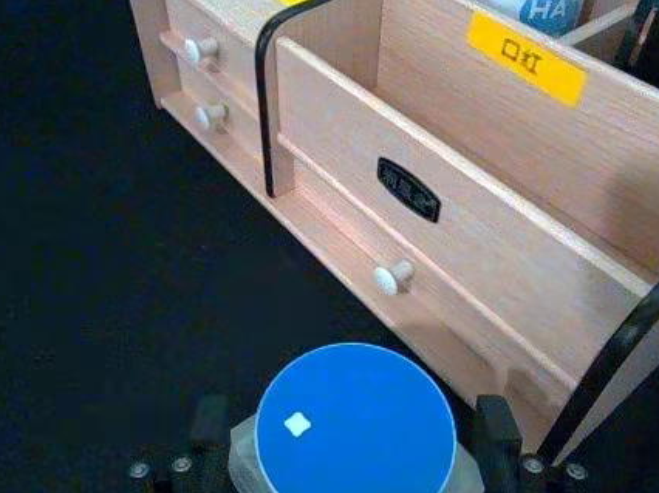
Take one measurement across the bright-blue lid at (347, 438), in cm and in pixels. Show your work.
Actual size ≈ 5.4 cm
Edge pixels: (256, 438), (455, 438)
Apparent size = 455 - 256 = 199 px
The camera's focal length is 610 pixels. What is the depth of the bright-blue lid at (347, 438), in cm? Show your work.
Distance from the camera = focal length · actual size / apparent size = 610 · 5.4 / 199 = 16.6 cm
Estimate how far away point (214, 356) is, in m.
0.242
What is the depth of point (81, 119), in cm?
34.9
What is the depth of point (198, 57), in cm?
28.2
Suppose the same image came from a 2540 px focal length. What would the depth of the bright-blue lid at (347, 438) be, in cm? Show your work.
Distance from the camera = focal length · actual size / apparent size = 2540 · 5.4 / 199 = 68.9 cm
